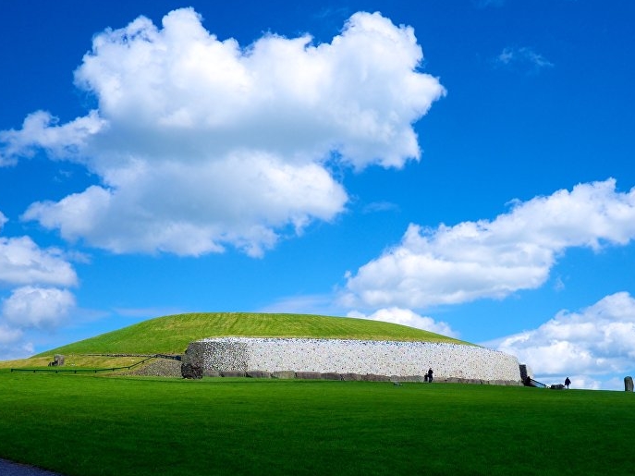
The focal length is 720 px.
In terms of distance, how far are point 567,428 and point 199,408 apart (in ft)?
53.9

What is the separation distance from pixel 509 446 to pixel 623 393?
3897 centimetres

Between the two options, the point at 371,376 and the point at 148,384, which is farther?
the point at 371,376

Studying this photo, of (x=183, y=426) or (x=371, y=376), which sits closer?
(x=183, y=426)

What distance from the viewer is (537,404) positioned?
124 ft

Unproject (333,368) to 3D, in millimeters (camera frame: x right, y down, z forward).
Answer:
(1766, 14512, 79420)

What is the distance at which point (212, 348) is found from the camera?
79.0 metres

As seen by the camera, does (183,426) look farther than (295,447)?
Yes

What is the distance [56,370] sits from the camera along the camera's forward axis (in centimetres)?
7395

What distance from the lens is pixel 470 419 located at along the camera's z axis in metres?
29.6

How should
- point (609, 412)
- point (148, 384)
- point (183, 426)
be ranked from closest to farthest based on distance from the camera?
point (183, 426) < point (609, 412) < point (148, 384)

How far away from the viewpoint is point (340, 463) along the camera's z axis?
2103 centimetres

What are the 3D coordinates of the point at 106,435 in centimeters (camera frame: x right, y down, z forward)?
(-732, 690, 2522)

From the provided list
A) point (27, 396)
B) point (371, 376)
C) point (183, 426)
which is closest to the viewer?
point (183, 426)

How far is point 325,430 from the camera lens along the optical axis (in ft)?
85.9

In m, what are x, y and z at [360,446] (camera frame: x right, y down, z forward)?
(1.43, 6.85, 23.38)

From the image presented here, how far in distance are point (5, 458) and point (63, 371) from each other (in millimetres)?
53102

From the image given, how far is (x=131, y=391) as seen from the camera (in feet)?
144

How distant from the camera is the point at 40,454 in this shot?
870 inches

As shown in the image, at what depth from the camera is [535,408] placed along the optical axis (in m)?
35.0

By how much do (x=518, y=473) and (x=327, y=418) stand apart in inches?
419

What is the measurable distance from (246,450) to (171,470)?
318cm

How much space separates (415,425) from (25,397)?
22.5m
